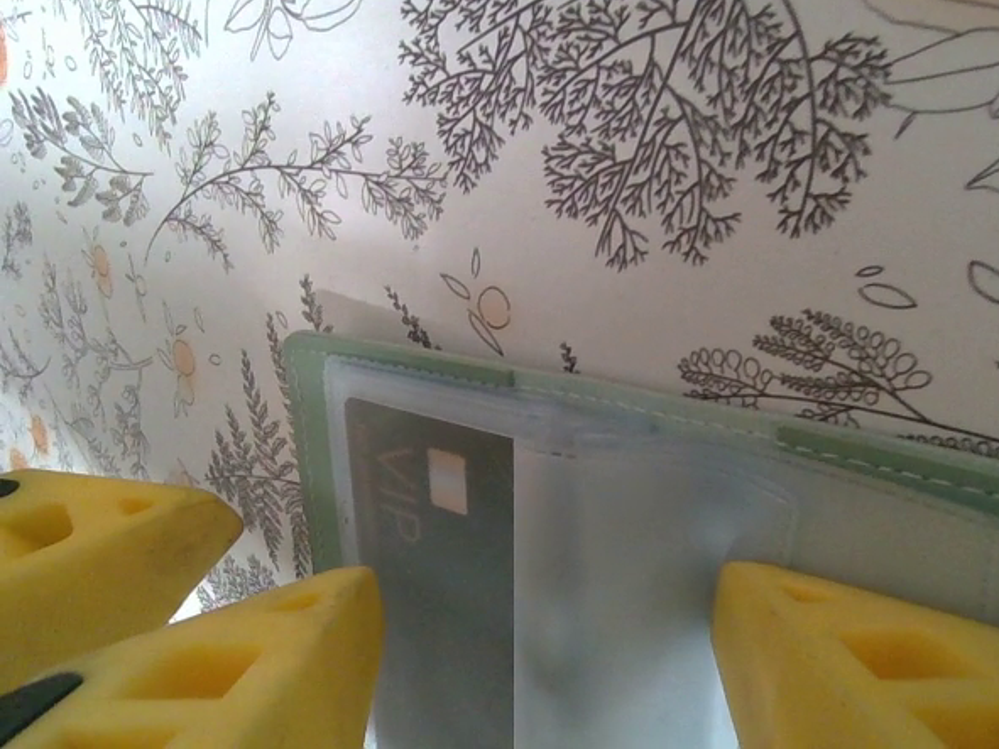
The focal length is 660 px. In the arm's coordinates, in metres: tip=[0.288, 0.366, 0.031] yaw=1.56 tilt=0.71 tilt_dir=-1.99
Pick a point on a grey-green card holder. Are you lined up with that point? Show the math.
Grey-green card holder: at (947, 470)
Spot straight below the gripper: (589, 569)
Gap right in the picture ≈ 0.045 m
Gap up in the picture ≈ 0.023 m
Picture right, in the arm's axes = (cos(yaw), sin(yaw)) = (cos(1.56), sin(1.56)) = (0.011, 1.000)
Picture up, in the arm's axes = (-sin(yaw), cos(yaw)) = (-1.000, 0.011)
Move = gap right · picture right + gap up · picture up = 0.045 · (0.011, 1.000) + 0.023 · (-1.000, 0.011) = (-0.023, 0.045) m
Target = tip + move = (0.288, 0.366) + (-0.023, 0.045) = (0.265, 0.411) m
Length of the move = √((-0.023)² + 0.045²) = 0.051 m
Lined up (within 0.02 m)? 0.051 ≥ 0.02, so no
